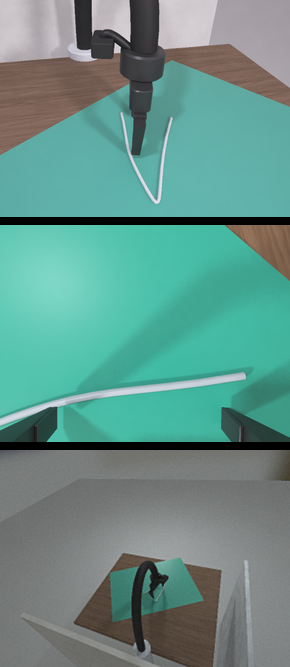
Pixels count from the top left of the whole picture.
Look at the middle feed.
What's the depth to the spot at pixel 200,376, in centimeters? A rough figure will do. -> 16 centimeters
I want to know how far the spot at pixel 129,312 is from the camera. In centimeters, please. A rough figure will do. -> 16 centimeters
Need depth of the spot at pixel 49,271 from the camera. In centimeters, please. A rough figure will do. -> 16 centimeters
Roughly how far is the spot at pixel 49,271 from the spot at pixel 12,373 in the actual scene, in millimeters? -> 74 millimeters
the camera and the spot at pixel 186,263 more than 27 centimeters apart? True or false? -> false
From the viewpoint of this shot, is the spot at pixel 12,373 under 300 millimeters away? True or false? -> true
